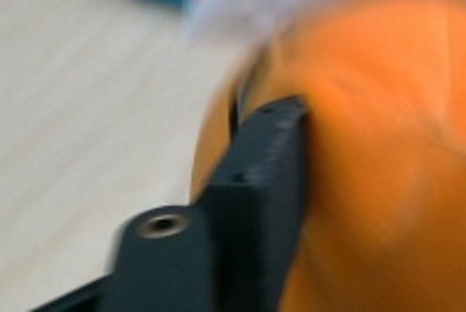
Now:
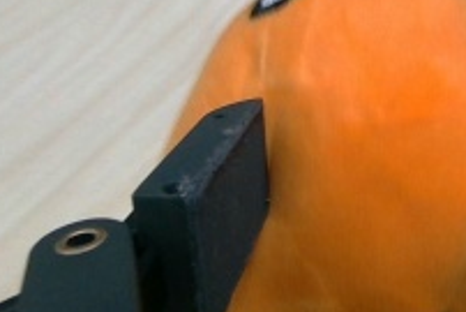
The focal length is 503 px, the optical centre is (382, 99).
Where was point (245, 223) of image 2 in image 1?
on the gripper
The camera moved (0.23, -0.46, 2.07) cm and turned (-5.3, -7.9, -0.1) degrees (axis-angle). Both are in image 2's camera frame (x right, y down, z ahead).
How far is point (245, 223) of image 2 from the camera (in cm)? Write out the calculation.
In image 1: it moves with the camera, so can't triangulate
Depth ≈ 7.8 cm
